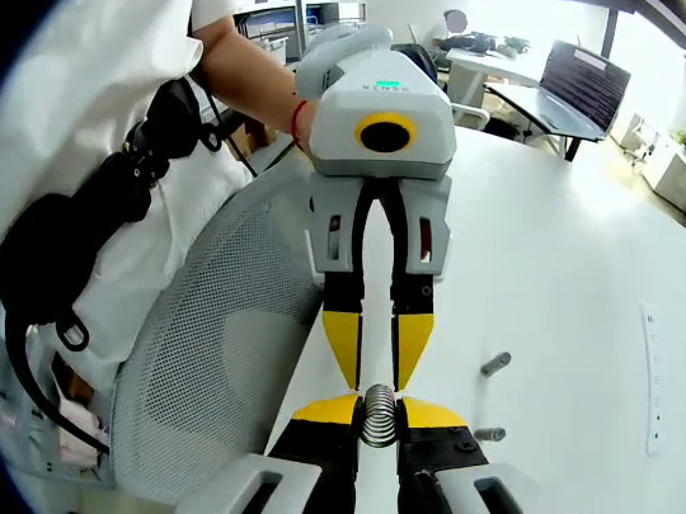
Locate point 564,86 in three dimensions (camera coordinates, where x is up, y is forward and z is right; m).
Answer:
(0.578, 0.514, 0.690)

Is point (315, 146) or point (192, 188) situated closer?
point (315, 146)

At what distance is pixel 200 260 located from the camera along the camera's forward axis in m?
0.27

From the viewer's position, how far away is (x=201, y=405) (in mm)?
228

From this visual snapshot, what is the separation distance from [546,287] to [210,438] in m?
0.49

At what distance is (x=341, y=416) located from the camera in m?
0.08

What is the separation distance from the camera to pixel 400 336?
0.452 ft

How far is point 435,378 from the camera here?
0.28 metres

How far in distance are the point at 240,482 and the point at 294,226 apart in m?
0.33

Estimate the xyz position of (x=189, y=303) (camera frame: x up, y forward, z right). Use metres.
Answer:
(-0.047, 0.251, -0.164)

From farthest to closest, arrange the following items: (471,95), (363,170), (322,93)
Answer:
(471,95), (363,170), (322,93)

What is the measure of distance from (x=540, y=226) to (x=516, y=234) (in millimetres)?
69

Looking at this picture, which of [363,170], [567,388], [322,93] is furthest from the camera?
[567,388]

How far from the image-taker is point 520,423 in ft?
0.73

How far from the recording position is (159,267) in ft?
0.60

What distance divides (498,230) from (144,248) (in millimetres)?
475

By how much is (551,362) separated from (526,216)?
27.7 centimetres

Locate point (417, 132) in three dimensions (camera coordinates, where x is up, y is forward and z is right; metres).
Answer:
(0.057, 0.109, 0.032)

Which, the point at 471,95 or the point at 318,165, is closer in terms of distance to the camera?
the point at 318,165

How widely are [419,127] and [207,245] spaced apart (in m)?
0.25

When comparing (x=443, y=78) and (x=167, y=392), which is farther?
(x=443, y=78)

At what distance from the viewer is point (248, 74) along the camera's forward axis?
214mm

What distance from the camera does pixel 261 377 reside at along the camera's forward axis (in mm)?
302
